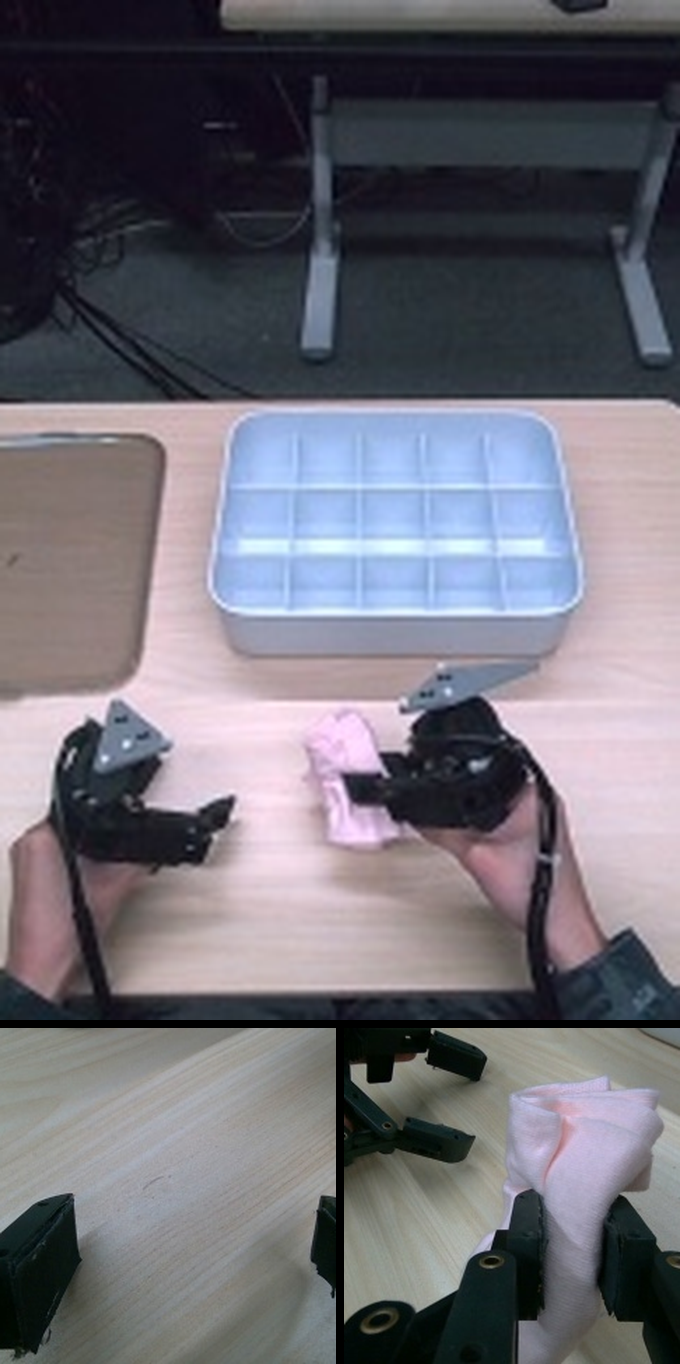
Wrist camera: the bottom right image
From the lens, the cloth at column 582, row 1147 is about 3.3 in away.
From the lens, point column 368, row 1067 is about 8.5 in away.
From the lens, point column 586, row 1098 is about 3.6 in away.
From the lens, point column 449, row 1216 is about 7.6 in away.
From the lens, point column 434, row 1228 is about 7.6 in away.
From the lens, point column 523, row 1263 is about 2.8 in away.
